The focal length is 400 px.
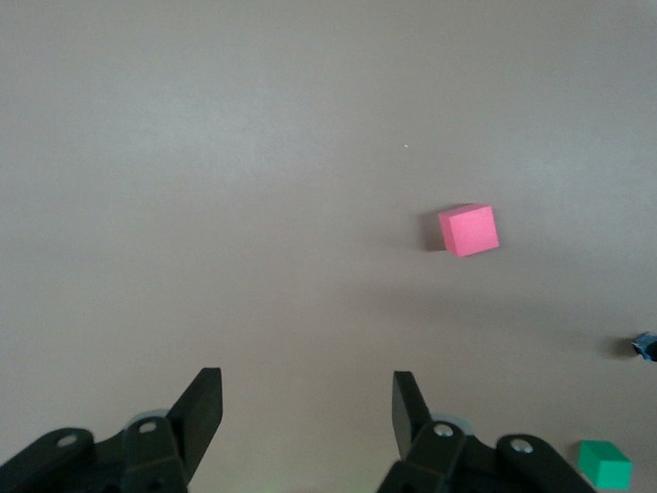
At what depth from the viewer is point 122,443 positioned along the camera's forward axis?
11.1 cm

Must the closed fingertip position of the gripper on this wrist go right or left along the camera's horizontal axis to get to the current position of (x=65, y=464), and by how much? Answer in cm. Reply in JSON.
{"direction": "left", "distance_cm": 5.4}

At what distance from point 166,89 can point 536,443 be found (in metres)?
0.631

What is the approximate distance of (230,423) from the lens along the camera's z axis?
26.45 inches

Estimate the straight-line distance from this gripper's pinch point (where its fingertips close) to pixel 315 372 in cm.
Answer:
50.8

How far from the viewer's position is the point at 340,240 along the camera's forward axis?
0.615m

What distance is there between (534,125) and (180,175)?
0.534 m

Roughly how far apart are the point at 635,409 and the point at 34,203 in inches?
40.30

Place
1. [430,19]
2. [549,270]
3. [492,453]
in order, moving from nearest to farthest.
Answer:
1. [492,453]
2. [430,19]
3. [549,270]

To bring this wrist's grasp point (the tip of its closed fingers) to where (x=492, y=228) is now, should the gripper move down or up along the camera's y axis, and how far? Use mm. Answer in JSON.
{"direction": "up", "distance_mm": 93}

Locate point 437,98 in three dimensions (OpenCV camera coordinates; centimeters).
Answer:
(15.5, -22.3, 57.8)

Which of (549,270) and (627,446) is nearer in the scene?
(549,270)

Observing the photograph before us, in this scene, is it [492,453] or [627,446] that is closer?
[492,453]

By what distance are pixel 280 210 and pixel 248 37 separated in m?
0.251

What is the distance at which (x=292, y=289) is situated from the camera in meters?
0.629

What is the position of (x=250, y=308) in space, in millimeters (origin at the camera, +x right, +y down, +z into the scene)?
(-129, 92, 636)

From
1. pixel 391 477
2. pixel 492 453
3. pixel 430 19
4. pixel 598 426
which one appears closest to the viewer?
pixel 391 477

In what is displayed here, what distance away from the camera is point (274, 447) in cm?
67.8

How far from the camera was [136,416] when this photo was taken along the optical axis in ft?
2.205

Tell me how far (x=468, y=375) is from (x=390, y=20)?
55.7 cm

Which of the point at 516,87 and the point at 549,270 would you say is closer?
the point at 516,87

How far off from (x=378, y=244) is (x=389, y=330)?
140mm

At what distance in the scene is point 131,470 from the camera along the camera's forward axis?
85 mm

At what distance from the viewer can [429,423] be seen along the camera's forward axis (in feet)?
0.381

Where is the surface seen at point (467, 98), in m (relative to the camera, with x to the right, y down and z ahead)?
(0.198, -0.223, 0.577)

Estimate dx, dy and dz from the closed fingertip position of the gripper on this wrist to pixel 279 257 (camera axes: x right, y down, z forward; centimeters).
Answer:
(-7.1, -5.2, 45.7)

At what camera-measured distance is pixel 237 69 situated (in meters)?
0.575
